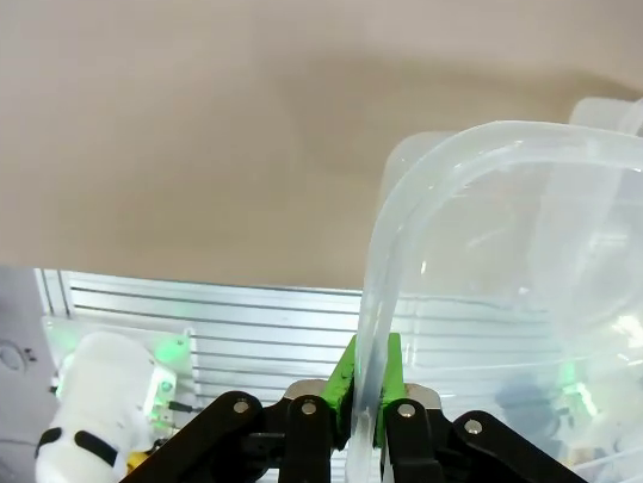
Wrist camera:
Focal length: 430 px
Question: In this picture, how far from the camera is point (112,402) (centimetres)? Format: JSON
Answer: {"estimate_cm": 48.5}

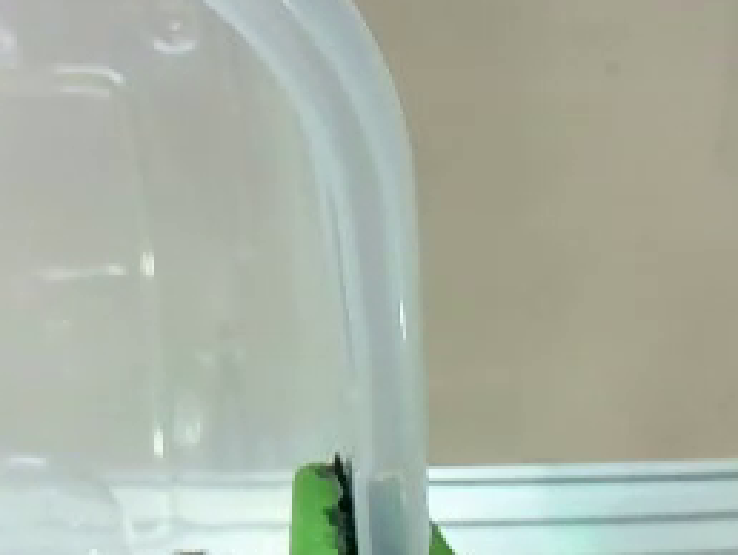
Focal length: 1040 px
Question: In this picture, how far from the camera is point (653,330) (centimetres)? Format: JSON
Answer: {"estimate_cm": 38.6}

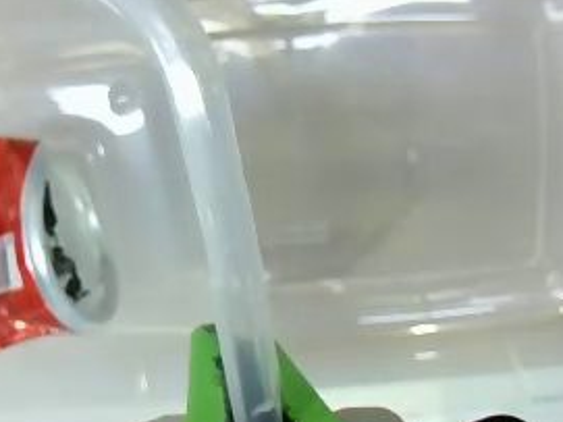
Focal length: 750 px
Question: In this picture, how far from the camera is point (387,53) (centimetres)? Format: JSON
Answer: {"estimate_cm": 31.9}

